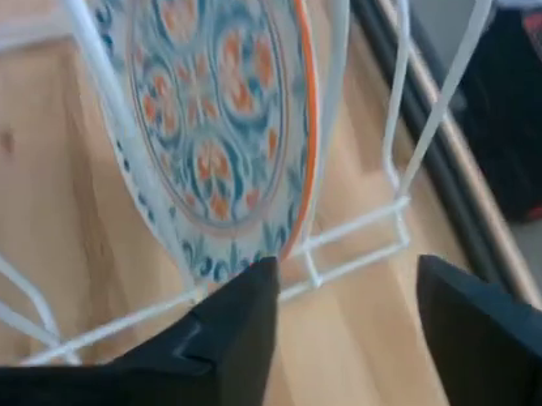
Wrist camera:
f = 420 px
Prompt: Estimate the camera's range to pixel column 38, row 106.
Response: 31.0 centimetres

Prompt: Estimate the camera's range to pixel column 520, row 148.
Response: 107.4 centimetres

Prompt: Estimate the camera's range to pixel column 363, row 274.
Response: 27.3 centimetres

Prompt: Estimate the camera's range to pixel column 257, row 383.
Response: 8.5 centimetres

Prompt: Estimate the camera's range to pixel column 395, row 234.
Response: 28.5 centimetres

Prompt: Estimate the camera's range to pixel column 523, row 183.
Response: 108.7 centimetres

